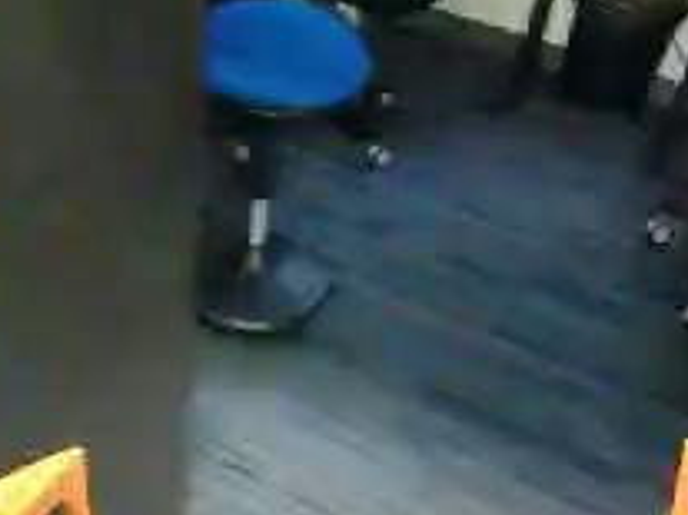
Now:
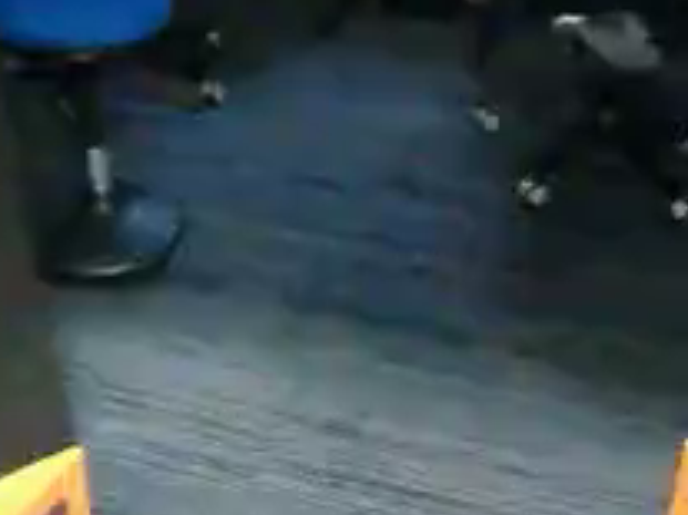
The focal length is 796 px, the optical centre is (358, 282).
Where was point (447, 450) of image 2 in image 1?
out of view
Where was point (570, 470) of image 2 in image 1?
out of view
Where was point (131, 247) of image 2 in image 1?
[275, 306]
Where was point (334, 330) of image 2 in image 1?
[466, 434]
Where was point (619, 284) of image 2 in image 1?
out of view
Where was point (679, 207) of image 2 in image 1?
out of view
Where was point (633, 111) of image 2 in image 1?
out of view
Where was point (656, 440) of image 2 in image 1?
out of view
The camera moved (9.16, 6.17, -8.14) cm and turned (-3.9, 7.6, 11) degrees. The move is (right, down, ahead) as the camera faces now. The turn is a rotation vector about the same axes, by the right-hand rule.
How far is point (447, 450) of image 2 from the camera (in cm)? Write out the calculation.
Same point in image 1: out of view, so can't triangulate
Depth ≈ 135.6 cm
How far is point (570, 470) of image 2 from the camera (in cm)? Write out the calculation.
Same point in image 1: out of view, so can't triangulate
Depth ≈ 134.3 cm
